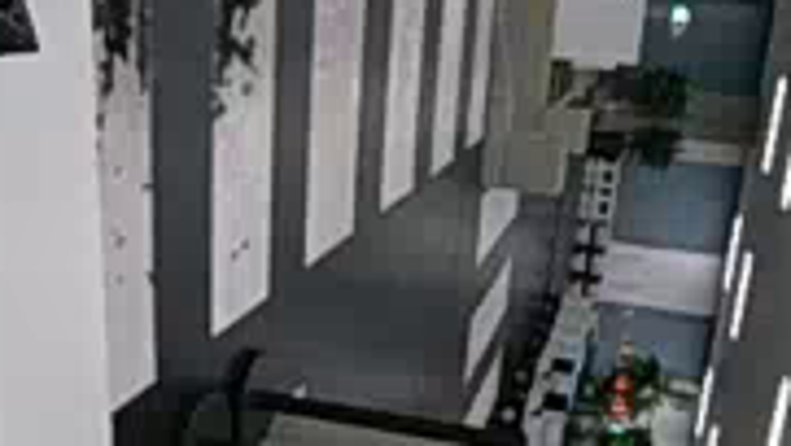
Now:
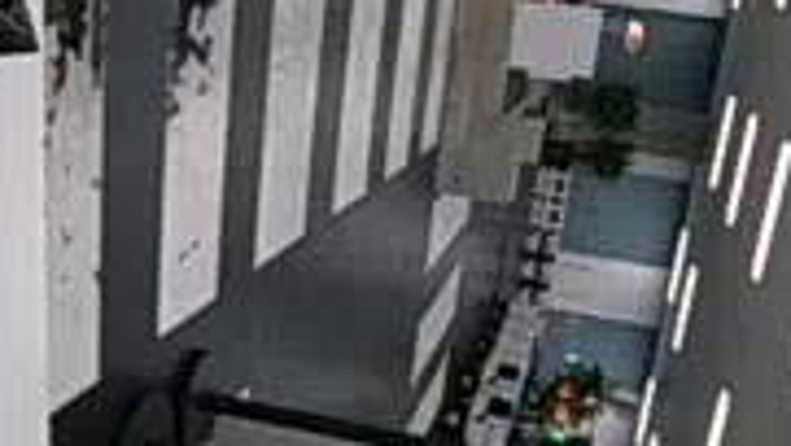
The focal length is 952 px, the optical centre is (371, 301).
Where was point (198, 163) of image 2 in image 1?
[246, 164]
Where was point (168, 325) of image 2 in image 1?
[221, 325]
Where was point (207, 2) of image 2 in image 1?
[249, 2]
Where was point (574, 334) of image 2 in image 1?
[628, 326]
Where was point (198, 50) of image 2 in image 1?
[242, 50]
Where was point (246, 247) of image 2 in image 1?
[297, 245]
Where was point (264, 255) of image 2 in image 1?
[314, 254]
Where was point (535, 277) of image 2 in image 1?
[586, 270]
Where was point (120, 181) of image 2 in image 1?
[170, 183]
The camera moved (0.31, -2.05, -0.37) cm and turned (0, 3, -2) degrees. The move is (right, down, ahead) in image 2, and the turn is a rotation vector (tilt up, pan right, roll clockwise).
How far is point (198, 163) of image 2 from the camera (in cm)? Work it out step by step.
Same point in image 1: (246, 164)
Lens distortion: small
Corrected for the turn = (246, 164) rotated by (0, -3, 2) degrees = (200, 158)
Disparity in y = 158 - 163 = -5 px, too small to triangulate
Estimated depth: about 274.3 cm
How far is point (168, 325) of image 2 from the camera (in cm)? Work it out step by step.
Same point in image 1: (221, 325)
Lens distortion: small
Corrected for the turn = (221, 325) rotated by (0, -3, 2) degrees = (169, 319)
Disparity in y = 319 - 325 = -6 px, too small to triangulate
Estimated depth: about 273.1 cm
